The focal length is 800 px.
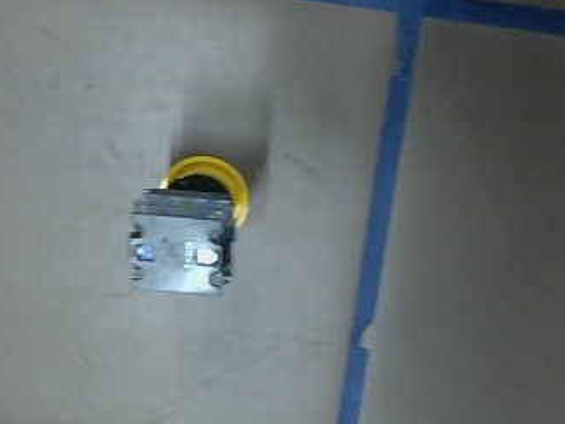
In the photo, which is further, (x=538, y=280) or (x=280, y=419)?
(x=280, y=419)

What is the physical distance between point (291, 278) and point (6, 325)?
5.40 inches

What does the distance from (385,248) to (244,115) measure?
87 mm

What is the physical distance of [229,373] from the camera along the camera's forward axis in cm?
38.3

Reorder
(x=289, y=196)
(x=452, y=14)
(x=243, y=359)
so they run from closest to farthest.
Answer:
(x=452, y=14)
(x=289, y=196)
(x=243, y=359)

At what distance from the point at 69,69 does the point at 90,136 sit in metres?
0.03

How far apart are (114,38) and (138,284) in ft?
0.37

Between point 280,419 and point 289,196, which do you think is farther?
point 280,419

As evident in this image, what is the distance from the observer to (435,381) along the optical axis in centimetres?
38.1

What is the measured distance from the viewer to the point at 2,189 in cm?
36.0

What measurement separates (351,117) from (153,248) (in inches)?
4.33

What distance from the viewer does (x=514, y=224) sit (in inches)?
14.02

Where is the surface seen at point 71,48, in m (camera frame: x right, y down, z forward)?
(-0.090, -0.069, 0.340)

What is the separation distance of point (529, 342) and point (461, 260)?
5.4 cm

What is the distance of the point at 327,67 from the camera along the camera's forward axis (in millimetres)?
339

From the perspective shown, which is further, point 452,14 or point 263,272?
point 263,272

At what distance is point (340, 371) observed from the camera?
381mm

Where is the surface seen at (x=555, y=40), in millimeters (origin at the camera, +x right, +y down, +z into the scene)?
(115, -72, 332)

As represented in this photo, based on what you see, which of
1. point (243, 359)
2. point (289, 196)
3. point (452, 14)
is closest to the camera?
point (452, 14)

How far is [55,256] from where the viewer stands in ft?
1.21

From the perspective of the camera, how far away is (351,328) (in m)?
0.37

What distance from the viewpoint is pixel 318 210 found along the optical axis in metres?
0.36

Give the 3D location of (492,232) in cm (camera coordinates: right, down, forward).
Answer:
(9.4, 0.9, 35.7)
